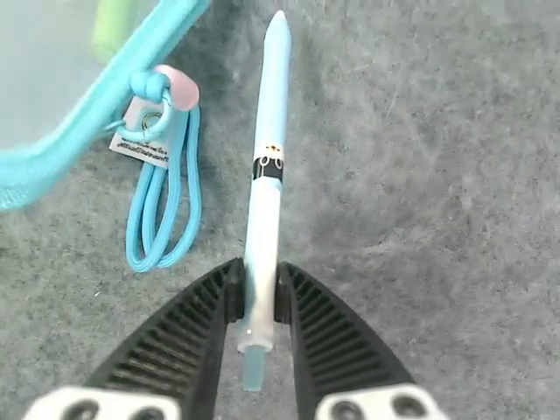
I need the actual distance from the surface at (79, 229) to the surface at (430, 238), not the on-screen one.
Approx. 18.1 cm
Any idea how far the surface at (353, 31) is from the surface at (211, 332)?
Approx. 17.8 cm
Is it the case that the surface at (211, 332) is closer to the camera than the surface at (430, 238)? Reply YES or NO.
YES
